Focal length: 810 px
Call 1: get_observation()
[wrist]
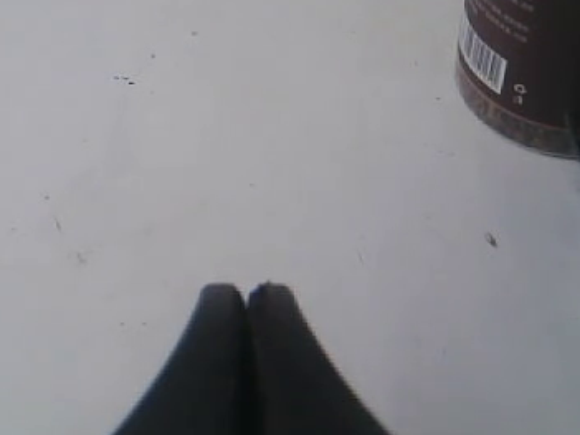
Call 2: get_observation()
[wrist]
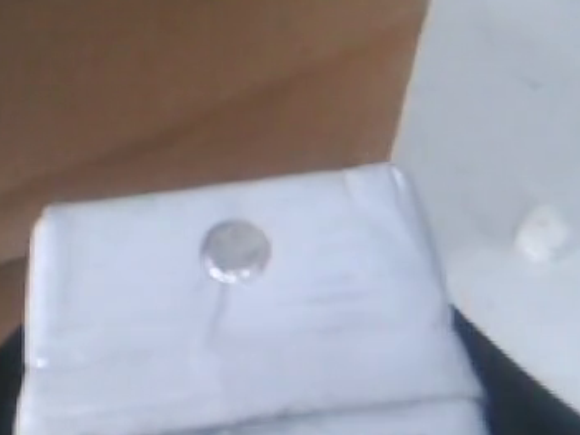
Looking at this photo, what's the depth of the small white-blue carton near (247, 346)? The small white-blue carton near (247, 346) is at a depth of 83 millimetres.
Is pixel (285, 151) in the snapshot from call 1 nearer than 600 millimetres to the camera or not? Yes
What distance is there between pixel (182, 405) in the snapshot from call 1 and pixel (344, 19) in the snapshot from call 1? Measured point to point, pixel (182, 405) in the snapshot from call 1 and pixel (344, 19) in the snapshot from call 1 are 261 millimetres apart.
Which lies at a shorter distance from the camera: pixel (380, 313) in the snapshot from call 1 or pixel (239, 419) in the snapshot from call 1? Checking pixel (380, 313) in the snapshot from call 1 against pixel (239, 419) in the snapshot from call 1, the one with less depth is pixel (239, 419) in the snapshot from call 1.
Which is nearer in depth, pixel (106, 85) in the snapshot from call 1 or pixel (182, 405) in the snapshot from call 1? Of the two, pixel (106, 85) in the snapshot from call 1 and pixel (182, 405) in the snapshot from call 1, the one nearest the camera is pixel (182, 405) in the snapshot from call 1.
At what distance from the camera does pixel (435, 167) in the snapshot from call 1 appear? In camera coordinates, pixel (435, 167) in the snapshot from call 1 has a depth of 280 millimetres.
